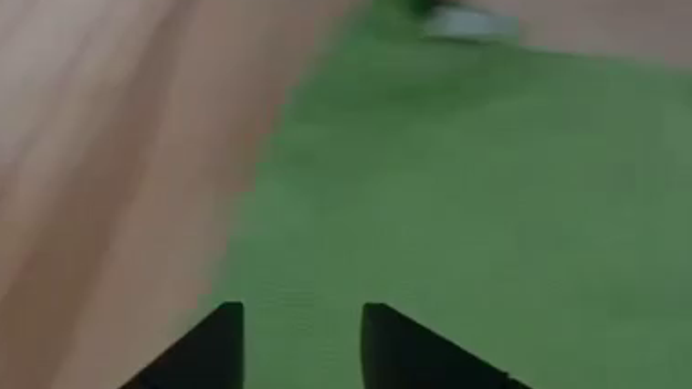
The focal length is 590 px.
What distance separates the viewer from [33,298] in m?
0.170

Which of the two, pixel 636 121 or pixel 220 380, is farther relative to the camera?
pixel 636 121

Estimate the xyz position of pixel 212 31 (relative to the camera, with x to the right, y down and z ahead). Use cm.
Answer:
(-6.0, -7.3, 26.5)

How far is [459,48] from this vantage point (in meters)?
0.272

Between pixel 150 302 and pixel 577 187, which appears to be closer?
pixel 150 302

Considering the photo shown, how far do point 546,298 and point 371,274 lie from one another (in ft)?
0.179

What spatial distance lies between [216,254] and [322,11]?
14.2cm

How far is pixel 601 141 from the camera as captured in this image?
0.242m

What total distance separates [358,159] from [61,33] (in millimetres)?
148

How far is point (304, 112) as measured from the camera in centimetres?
23.6

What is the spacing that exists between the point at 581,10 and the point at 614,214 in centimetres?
12.4

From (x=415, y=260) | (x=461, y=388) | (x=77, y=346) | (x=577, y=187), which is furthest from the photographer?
(x=577, y=187)

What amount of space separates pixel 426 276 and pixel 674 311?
7.6 centimetres

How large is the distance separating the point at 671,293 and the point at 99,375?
0.177 meters

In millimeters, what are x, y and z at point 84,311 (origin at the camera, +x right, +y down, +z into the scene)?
(-80, 36, 170)

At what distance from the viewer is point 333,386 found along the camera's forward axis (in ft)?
0.540

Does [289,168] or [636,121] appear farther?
[636,121]

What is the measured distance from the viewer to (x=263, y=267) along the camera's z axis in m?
0.188

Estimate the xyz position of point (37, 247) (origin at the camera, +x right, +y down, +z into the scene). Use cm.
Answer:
(-10.2, 1.7, 18.2)

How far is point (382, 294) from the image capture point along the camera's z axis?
7.35 inches

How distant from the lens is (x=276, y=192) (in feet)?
0.685

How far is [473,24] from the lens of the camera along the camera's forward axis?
28.4 cm

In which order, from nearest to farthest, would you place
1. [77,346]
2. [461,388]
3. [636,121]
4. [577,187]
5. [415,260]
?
1. [461,388]
2. [77,346]
3. [415,260]
4. [577,187]
5. [636,121]
